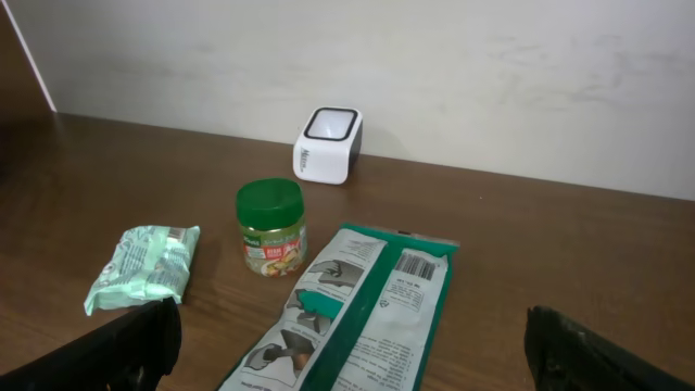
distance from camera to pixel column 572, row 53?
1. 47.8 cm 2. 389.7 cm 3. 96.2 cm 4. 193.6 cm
1.

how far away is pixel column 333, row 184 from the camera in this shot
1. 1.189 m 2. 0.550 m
2.

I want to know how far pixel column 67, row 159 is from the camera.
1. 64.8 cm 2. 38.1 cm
1.

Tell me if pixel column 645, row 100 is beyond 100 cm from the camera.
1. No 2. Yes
1.

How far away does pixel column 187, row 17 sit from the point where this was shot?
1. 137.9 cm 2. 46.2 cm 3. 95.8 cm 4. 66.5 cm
4.

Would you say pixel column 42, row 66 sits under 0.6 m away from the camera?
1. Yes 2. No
2.

